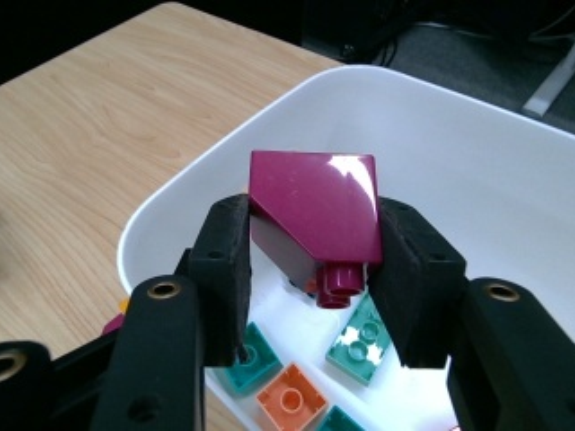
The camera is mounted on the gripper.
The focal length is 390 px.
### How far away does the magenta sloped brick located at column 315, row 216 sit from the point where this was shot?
Approximately 9.6cm

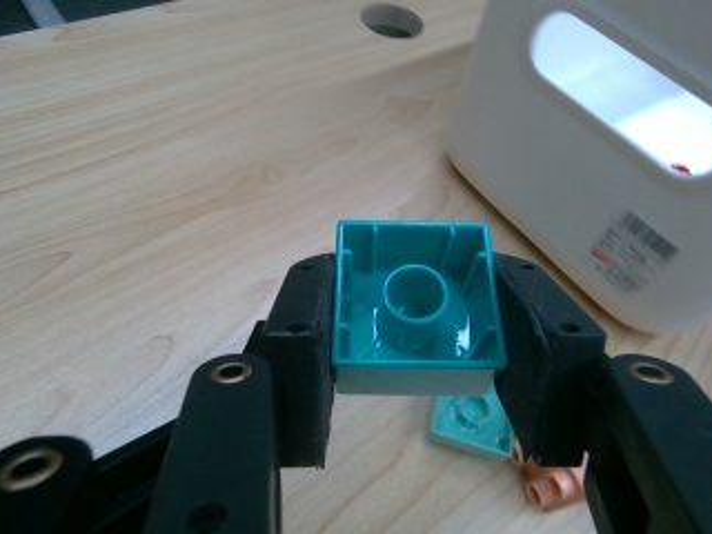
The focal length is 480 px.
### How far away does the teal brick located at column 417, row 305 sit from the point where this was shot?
Approximately 10.3cm

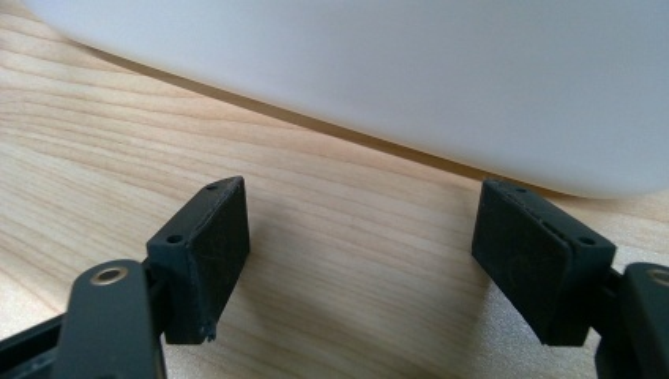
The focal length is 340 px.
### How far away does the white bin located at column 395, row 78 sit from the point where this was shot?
Approximately 9.9cm

